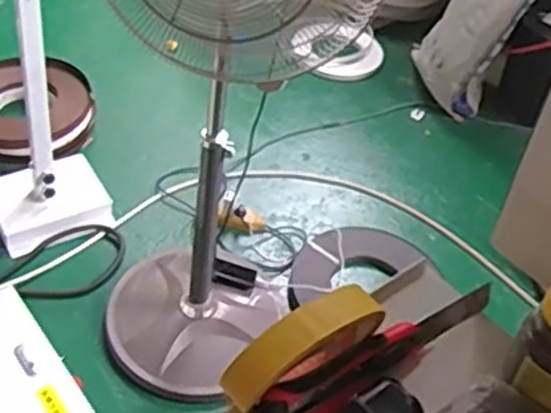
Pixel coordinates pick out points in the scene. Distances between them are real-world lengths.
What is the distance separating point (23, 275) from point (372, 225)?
0.938 meters

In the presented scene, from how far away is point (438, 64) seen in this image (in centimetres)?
251.0

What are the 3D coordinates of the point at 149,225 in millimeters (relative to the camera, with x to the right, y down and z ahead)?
(-335, 48, 2051)

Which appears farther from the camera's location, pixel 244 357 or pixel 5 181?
pixel 5 181

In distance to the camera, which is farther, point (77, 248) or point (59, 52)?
point (59, 52)

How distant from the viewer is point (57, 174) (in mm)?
1968

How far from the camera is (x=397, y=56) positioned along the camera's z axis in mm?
2773

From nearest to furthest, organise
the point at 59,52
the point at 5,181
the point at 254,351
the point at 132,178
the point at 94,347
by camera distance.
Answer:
1. the point at 254,351
2. the point at 94,347
3. the point at 5,181
4. the point at 132,178
5. the point at 59,52

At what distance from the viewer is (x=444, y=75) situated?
248.7 centimetres

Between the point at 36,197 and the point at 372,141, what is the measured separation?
103.4 centimetres

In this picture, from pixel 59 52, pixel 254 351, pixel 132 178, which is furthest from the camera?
pixel 59 52

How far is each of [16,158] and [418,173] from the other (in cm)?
115.8

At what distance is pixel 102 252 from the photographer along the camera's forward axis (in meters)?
1.919

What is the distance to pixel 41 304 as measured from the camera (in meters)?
1.805

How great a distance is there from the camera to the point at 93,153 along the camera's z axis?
87.35 inches

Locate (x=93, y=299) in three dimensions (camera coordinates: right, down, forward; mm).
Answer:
(-432, 219, 1839)

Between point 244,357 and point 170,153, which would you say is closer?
point 244,357

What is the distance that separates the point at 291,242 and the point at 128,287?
18.20 inches

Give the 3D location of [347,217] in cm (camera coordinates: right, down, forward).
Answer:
(19.4, 2.7, 217.4)

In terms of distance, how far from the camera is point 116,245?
1.938 metres

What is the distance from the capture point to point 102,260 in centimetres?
189.9

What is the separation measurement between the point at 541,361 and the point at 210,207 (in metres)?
1.111

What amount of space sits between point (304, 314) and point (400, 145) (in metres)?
1.977
